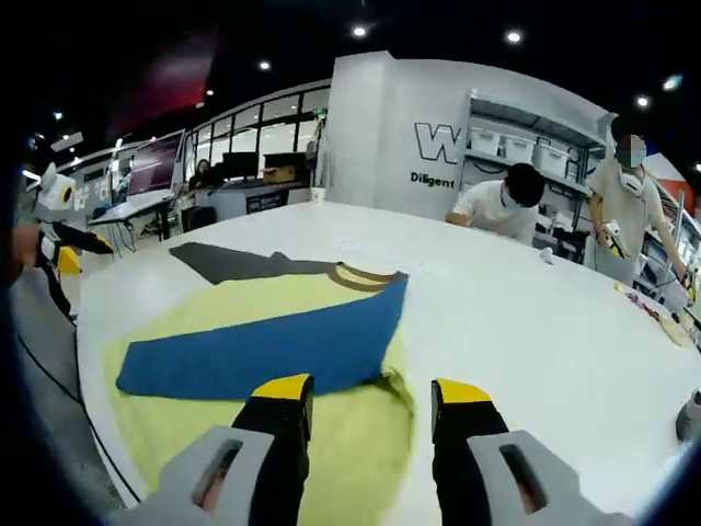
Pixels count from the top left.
<question>From the viewpoint of this shot, is the spot at pixel [245, 438] under 120mm away?</question>
<answer>yes</answer>
